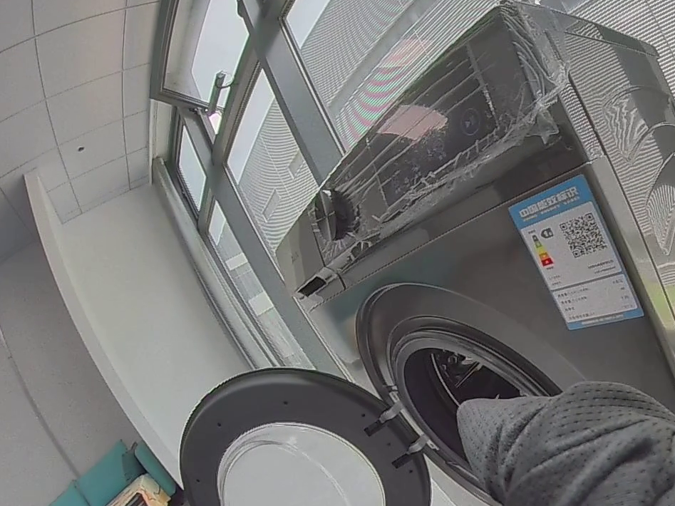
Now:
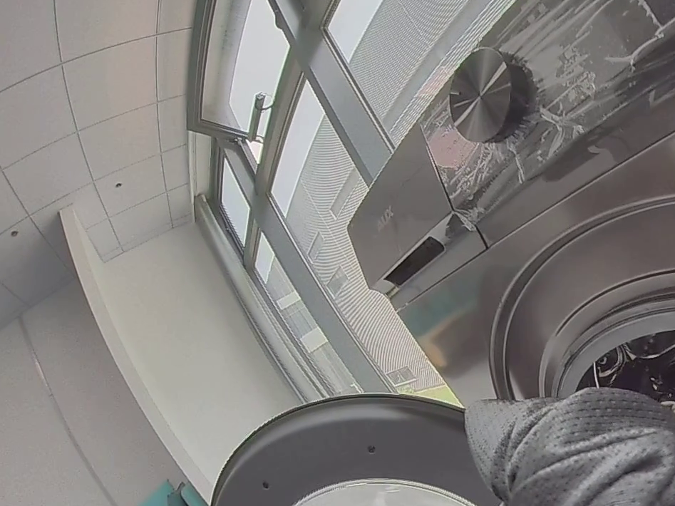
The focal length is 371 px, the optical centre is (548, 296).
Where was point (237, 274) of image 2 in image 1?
[191, 238]
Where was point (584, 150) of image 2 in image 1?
[375, 253]
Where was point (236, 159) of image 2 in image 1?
[195, 129]
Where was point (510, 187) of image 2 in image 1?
[350, 262]
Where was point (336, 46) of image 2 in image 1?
[291, 37]
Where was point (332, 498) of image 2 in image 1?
[261, 434]
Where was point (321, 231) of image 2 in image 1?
[270, 201]
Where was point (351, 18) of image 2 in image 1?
[308, 8]
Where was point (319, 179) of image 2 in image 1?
[270, 152]
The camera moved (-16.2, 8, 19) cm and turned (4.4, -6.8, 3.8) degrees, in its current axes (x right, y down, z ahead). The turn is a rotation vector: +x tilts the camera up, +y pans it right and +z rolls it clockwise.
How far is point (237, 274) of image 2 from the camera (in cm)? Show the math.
In image 1: (191, 238)
Lens distortion: too large to triangulate
Depth by eye ≈ 289.7 cm
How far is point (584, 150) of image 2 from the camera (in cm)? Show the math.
In image 1: (375, 253)
Lens distortion: too large to triangulate
Depth by eye ≈ 20.6 cm
